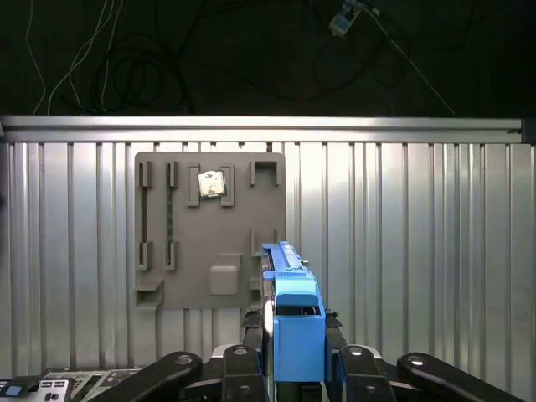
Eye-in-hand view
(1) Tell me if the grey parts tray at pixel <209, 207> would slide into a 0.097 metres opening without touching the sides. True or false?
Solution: false
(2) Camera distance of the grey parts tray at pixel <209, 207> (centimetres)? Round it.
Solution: 46 centimetres
